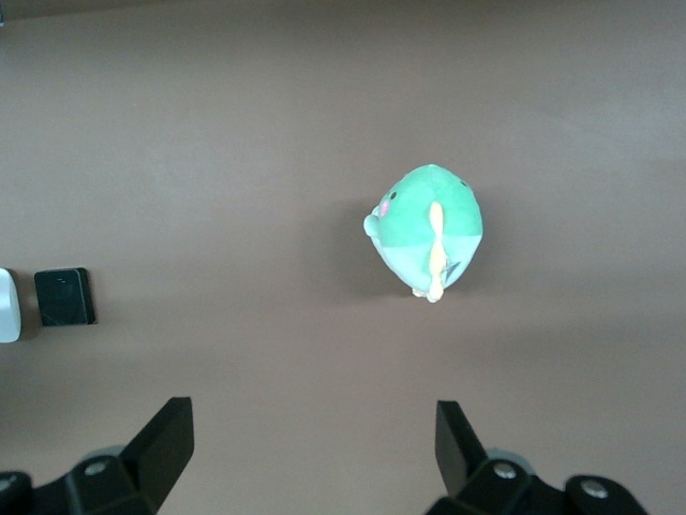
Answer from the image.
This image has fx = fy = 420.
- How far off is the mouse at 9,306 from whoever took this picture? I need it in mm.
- 597 millimetres
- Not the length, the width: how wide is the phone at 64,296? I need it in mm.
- 78 millimetres
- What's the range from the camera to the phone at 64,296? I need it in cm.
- 60.1 centimetres
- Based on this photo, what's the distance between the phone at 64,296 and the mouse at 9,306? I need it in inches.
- 3.2 inches
